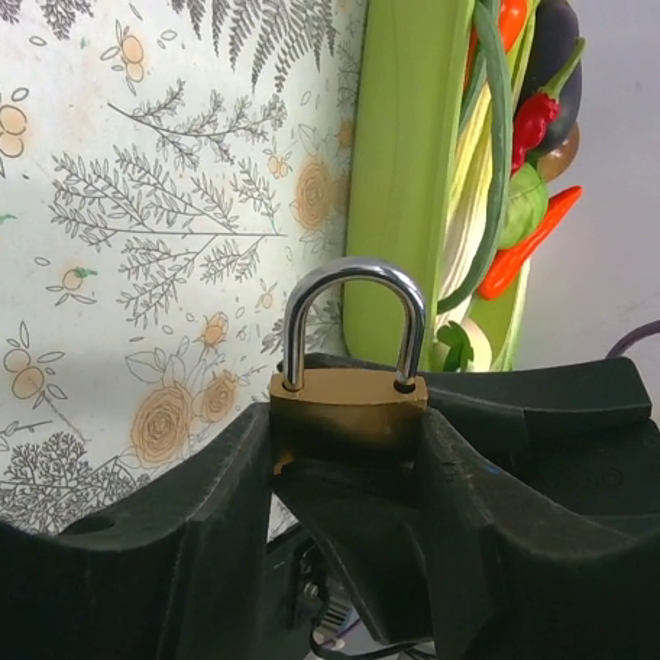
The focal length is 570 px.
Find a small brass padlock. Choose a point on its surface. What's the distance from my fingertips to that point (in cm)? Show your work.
Where the fingertips would meet: pixel (345, 421), depth ≈ 14.9 cm
Small brass padlock: pixel (348, 411), depth ≈ 14.1 cm
Forward = object depth - fingertip depth = 14.1 - 14.9 = -0.8 cm
Right of the fingertips ≈ 0.1 cm
Down from the fingertips ≈ -0.3 cm
Total distance = √(forward² + right² + down²) = √((-0.8)² + 0.1² + (-0.3)²) = 0.9 cm
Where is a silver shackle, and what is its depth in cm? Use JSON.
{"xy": [379, 271], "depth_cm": 13.8}
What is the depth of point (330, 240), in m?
0.390
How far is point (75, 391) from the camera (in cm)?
22.9
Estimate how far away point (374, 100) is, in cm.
36.8
